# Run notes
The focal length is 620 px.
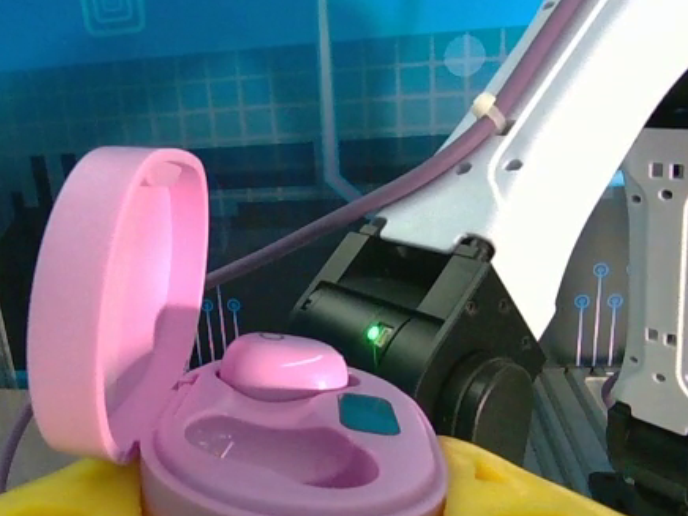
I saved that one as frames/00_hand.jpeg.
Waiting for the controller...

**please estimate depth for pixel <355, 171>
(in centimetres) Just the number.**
72.7

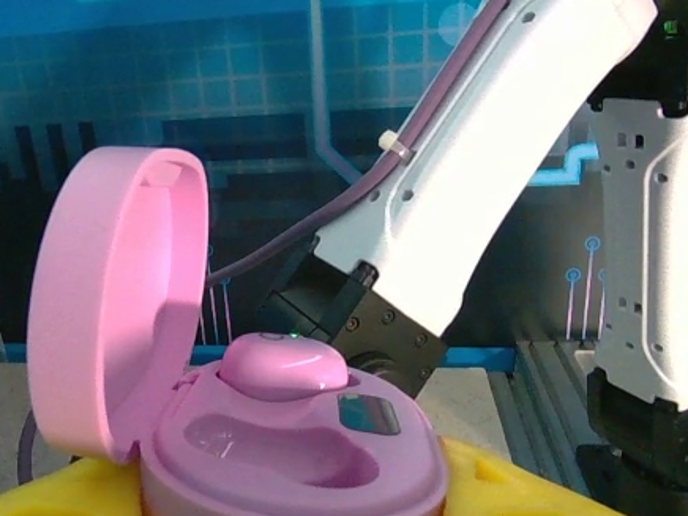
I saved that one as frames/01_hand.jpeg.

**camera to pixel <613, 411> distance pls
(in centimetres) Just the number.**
44.3

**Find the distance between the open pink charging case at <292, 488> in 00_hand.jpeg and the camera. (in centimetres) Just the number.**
7.2

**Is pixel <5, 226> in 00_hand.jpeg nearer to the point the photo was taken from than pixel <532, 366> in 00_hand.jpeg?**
No.

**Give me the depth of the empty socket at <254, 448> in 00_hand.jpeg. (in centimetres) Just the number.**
8.0

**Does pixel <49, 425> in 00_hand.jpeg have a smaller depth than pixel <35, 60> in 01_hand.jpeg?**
Yes.

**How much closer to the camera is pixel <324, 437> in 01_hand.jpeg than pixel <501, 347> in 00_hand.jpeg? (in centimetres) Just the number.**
13.3

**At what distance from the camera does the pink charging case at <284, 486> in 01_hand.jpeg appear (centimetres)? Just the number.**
6.4

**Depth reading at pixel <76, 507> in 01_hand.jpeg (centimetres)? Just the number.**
6.5

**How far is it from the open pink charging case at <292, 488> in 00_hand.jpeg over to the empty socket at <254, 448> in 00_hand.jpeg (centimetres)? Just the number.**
1.0

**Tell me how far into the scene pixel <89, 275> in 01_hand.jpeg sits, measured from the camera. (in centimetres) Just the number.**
6.0

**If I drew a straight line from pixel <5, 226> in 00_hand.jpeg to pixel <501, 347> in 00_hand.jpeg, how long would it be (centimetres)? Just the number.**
76.6

